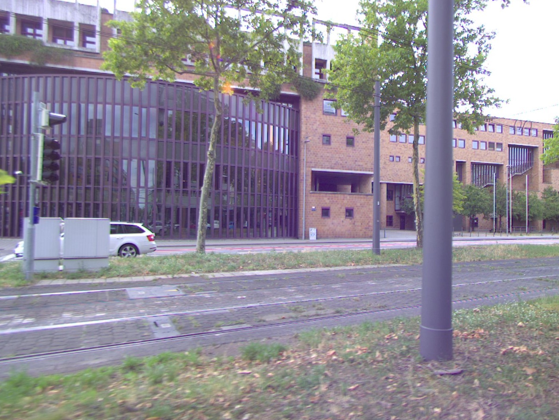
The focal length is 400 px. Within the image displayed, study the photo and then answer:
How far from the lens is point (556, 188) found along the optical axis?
73.4 m

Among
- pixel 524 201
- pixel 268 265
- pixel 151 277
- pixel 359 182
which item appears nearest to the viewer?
pixel 151 277

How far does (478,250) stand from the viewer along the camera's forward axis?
1623 centimetres

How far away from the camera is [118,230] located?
15869mm

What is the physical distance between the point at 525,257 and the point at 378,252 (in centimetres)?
643

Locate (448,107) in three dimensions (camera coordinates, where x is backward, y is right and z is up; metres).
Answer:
(-3.91, 1.75, 1.02)

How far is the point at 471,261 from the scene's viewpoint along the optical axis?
1395cm

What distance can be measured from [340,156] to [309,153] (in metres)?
3.14

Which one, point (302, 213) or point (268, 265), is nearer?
point (268, 265)

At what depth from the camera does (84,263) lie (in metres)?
11.9

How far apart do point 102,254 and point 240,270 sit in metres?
4.02

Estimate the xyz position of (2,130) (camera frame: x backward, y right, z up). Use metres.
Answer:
(-31.49, -20.20, 5.59)

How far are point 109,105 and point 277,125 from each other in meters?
13.2

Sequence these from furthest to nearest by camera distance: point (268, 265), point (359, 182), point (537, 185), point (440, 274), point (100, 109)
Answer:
point (537, 185) → point (359, 182) → point (100, 109) → point (268, 265) → point (440, 274)

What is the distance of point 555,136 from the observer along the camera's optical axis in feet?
86.5

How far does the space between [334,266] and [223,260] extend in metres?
3.61

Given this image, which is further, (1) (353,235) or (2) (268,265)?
(1) (353,235)

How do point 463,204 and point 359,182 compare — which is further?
point 463,204

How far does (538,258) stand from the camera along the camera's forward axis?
15.4m

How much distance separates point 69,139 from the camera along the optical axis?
30.7 metres

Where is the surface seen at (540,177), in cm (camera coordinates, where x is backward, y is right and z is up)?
(-7455, 5267, 641)

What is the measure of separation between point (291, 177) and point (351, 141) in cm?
681

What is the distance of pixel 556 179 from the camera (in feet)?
240
